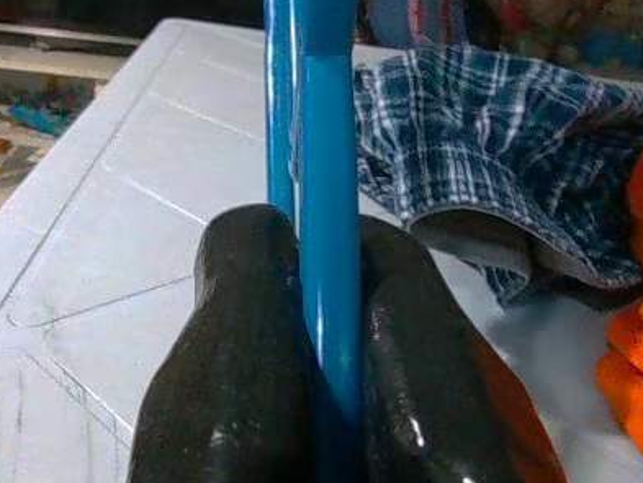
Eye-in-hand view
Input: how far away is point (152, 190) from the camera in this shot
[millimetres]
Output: around 363 millimetres
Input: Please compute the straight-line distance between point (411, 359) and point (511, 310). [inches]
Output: around 10.2 inches
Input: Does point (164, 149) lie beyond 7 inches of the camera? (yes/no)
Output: yes
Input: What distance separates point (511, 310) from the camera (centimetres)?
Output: around 31.1 centimetres
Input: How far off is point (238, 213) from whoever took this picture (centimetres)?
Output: around 8.9 centimetres
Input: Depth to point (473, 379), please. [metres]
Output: around 0.064 metres
